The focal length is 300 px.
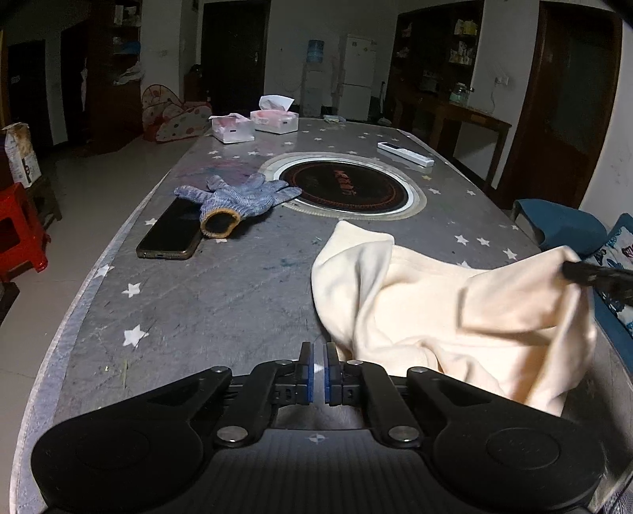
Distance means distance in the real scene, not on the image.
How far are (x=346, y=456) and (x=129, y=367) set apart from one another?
0.740 ft

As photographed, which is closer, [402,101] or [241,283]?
[241,283]

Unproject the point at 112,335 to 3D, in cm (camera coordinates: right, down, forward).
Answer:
(-19.3, 5.3, 22.3)

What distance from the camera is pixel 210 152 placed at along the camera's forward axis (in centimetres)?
61.2

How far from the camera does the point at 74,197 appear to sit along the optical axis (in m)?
1.807

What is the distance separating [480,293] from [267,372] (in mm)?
234

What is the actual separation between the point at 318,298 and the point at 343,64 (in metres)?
4.563

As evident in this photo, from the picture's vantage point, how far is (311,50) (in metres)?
3.600

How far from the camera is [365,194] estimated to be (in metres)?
0.499

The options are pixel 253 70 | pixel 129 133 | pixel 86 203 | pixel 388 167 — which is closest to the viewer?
pixel 388 167

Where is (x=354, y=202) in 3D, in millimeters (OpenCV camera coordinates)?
(60, -124, 469)

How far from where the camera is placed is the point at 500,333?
233mm

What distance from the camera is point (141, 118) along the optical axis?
303.9cm

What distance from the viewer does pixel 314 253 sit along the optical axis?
1.128ft

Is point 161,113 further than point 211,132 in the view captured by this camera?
Yes

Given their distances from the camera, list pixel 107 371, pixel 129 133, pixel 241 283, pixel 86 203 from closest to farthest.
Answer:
pixel 107 371 < pixel 241 283 < pixel 86 203 < pixel 129 133

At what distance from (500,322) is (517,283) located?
40 millimetres

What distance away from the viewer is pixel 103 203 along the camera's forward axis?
172.9 cm

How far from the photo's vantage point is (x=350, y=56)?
11.279 feet

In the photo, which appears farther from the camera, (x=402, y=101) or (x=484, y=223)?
(x=402, y=101)

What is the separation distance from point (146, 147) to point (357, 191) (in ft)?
10.724

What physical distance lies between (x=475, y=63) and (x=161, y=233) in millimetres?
3292

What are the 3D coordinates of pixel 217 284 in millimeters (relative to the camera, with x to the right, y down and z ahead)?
(-103, 7, 290)
